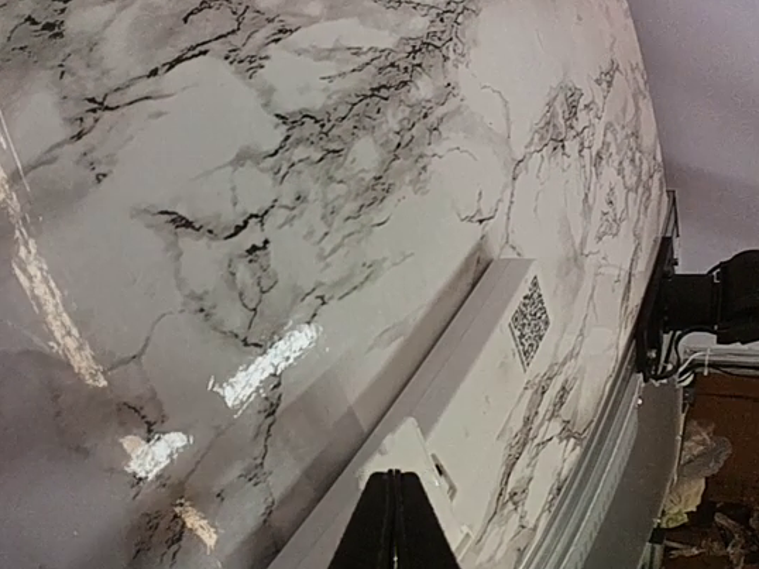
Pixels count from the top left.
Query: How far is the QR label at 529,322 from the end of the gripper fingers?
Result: ~9.5 cm
